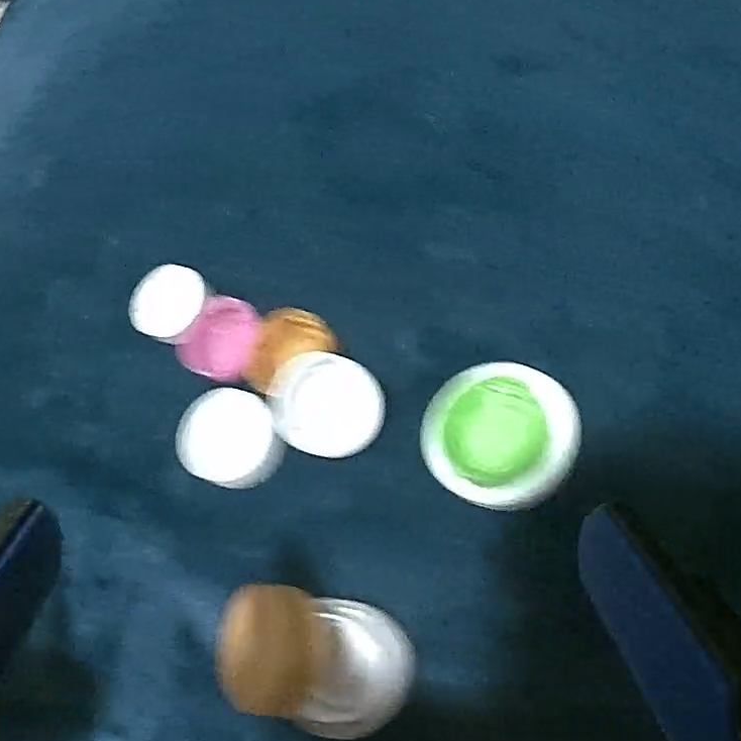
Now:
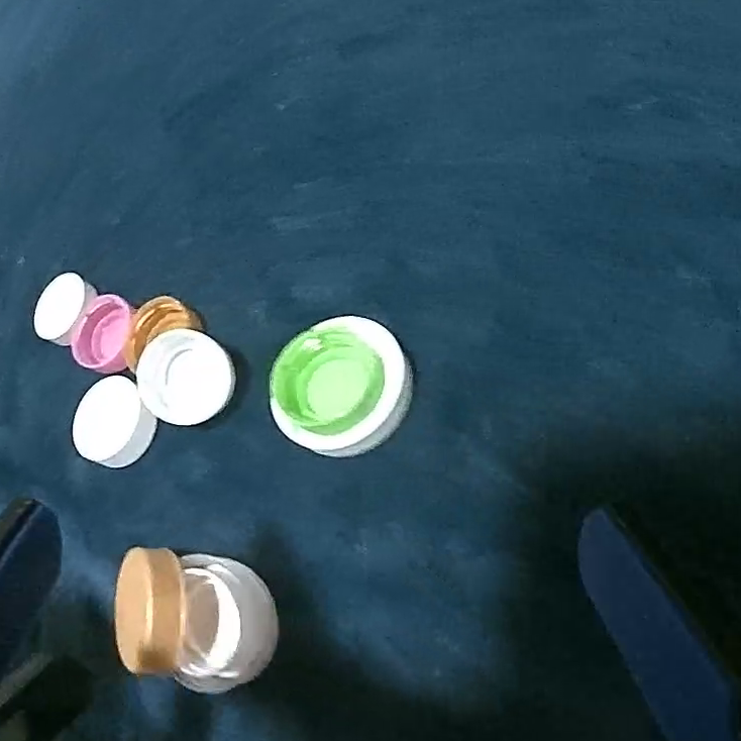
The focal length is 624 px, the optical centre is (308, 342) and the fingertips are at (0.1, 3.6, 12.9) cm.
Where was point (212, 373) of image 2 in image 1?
[357, 403]
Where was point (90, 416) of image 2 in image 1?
[199, 427]
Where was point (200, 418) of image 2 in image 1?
[341, 451]
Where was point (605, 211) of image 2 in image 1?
out of view
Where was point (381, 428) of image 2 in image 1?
[545, 485]
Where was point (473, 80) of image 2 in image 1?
[637, 128]
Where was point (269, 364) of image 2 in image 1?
[421, 402]
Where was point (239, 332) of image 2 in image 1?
[383, 360]
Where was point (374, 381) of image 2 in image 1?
[540, 435]
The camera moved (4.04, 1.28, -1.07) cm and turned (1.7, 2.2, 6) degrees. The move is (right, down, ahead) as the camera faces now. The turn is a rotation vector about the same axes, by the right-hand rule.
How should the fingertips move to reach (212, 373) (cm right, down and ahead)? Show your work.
Match in image 1: (357, 403)
Lens distortion: small
Without the rotation = (357, 403) rotated by (-1.7, -2.2, -6) degrees = (340, 417)
Disparity in x = 340 − 212 = 128 px
Pixels from centre = 340 − 308 = 32 px
Depth = (focal length × move right − pixels from centre × move ahead) / disparity = (624 × 4.04 − 32 × (-1.07)) / 128 = (2520.96 − (-34.24)) / 128 = 2555.2 / 128 = 20.0 cm
Right of the camera = (x − centre x) × depth / focal length = (212 − 308) × 20.0 / 624 = -3.1 cm
Down from the camera = (y − centre y) × depth / focal length = (373 − 342) × 20.0 / 624 = 1.0 cm
Offset = (right, down, depth) − fingertips = (-3.1, 1.0, 20.0) − (0.1, 3.6, 12.9) = (-3.2, -2.6, 7.1) cm
Would closing now pinch that exact spot? no
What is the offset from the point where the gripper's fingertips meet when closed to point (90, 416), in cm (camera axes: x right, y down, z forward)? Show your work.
Match in image 1: (199, 427)
Lens distortion: too large to triangulate
Depth ≈ 21.7 cm
Right of the camera ≈ -8.0 cm
Down from the camera ≈ 2.7 cm
Offset = (right, down, depth) − fingertips = (-8.0, 2.7, 21.7) − (0.1, 3.6, 12.9) = (-8.1, -0.9, 8.8) cm
Would closing now pinch that exact spot? no
